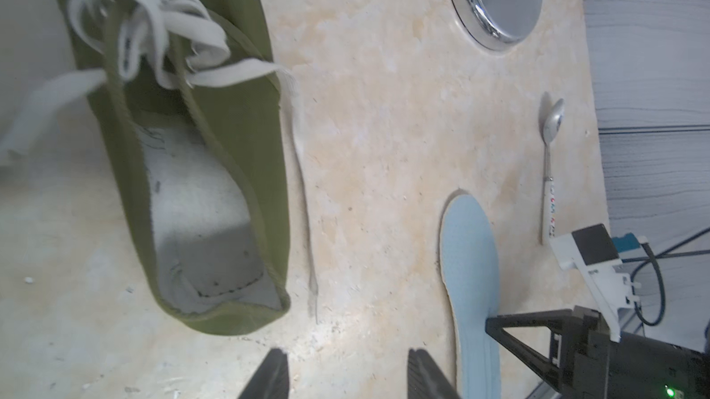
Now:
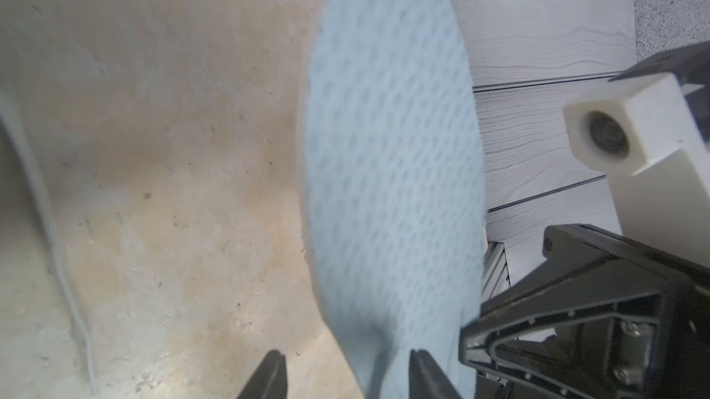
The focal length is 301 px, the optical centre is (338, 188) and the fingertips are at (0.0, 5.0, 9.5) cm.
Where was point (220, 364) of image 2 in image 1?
[376, 332]
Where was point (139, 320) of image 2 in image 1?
[338, 287]
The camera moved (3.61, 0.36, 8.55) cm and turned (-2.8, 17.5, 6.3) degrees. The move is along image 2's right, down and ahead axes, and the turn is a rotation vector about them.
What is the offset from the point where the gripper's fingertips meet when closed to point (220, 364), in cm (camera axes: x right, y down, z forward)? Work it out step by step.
Match in image 1: (376, 332)
Lens distortion: small
Without the rotation = (376, 332) rotated by (2.8, -17.5, -6.3) degrees = (298, 314)
Shift in x = 298 − 220 = 78 px
Pixels from centre = 298 − 338 = -40 px
Depth = (focal length × move right − pixels from centre × move ahead) ÷ shift = (301 × 3.61 − (-40) × 8.55) ÷ 78 = (1086.61 − (-342)) ÷ 78 = 1428.61 ÷ 78 = 18.3 cm
Right of the camera ≈ -7.2 cm
Down from the camera ≈ 10.0 cm
From the fingertips = (right, down, depth) − fingertips = (-7.2, 10.0, 18.3) − (0.0, 5.0, 9.5) = (-7.2, 5.0, 8.8) cm
Between the fingers? no
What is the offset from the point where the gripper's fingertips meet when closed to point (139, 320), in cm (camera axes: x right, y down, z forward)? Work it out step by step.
Match in image 1: (338, 287)
Lens distortion: small
Without the rotation = (338, 287) rotated by (2.8, -17.5, -6.3) degrees = (255, 279)
Shift in x = 255 − 139 = 116 px
Pixels from centre = 255 − 338 = -83 px
Depth = (focal length × move right − pixels from centre × move ahead) ÷ shift = (301 × 3.61 − (-83) × 8.55) ÷ 116 = (1086.61 − (-709.65)) ÷ 116 = 1796.26 ÷ 116 = 15.5 cm
Right of the camera ≈ -10.3 cm
Down from the camera ≈ 6.4 cm
From the fingertips = (right, down, depth) − fingertips = (-10.3, 6.4, 15.5) − (0.0, 5.0, 9.5) = (-10.3, 1.4, 6.0) cm
Between the fingers? no
